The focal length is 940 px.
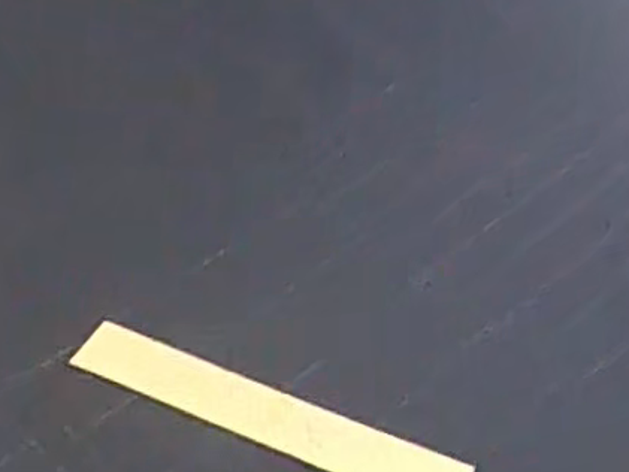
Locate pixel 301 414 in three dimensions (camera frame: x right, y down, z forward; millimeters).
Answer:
(-7, 96, 506)

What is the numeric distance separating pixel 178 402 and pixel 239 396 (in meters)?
0.03

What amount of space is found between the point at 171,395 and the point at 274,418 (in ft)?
0.20

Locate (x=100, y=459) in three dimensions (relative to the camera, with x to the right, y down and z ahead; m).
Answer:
(-0.109, 0.114, 0.479)

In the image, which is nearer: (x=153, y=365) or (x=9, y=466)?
(x=9, y=466)

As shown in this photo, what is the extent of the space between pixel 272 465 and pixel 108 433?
0.09 m

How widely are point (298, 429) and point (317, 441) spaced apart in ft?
0.04

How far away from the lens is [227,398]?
512mm

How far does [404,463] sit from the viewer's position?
48.1cm

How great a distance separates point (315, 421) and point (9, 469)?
157 millimetres

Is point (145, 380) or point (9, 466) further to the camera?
point (145, 380)

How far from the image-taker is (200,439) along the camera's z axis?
0.49 metres

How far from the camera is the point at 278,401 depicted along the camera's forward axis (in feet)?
1.67

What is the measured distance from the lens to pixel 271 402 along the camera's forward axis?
1.673 feet

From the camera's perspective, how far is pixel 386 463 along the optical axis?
1.580 ft

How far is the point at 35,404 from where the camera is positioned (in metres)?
0.50

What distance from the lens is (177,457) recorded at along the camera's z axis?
19.03 inches

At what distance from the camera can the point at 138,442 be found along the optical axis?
19.23 inches

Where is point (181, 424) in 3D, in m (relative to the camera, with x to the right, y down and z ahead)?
(-0.071, 0.100, 0.500)

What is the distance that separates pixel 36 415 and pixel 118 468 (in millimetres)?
54
